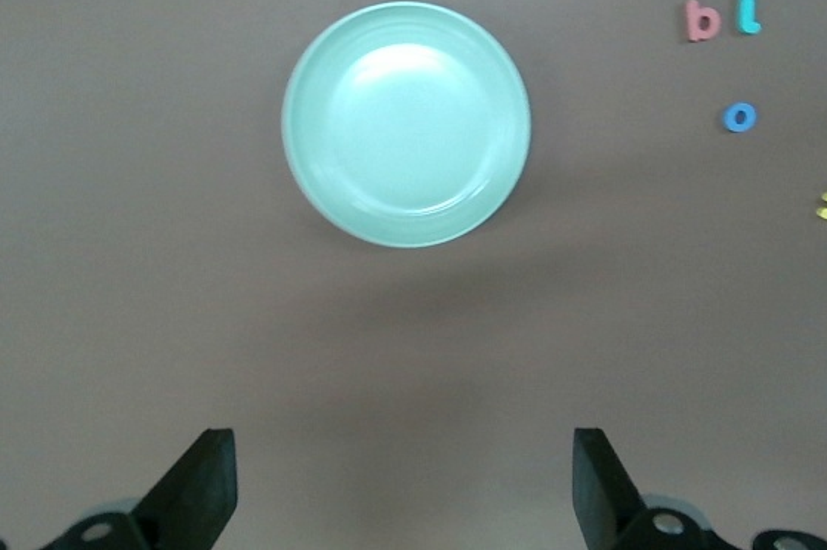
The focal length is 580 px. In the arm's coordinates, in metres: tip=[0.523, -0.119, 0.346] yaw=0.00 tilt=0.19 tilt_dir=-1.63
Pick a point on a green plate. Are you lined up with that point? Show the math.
Green plate: at (406, 119)
Where the gripper would land: (434, 188)
Gap right in the image ≈ -0.022 m
Gap up in the image ≈ 0.059 m
Image right, in the arm's axes = (cos(yaw), sin(yaw)) = (cos(0.00), sin(0.00)) = (1.000, 0.000)
Image up, in the arm's axes = (-sin(yaw), cos(yaw)) = (0.000, 1.000)
Move = gap right × image right + gap up × image up = -0.022 × (1.000, 0.000) + 0.059 × (0.000, 1.000) = (-0.022, 0.059) m
New position = tip + move = (0.523, -0.119) + (-0.022, 0.059) = (0.501, -0.060) m
Distance to move = √((-0.022)² + 0.059²) = 0.063 m
Lined up (within 0.02 m)? 0.063 ≥ 0.02, so no
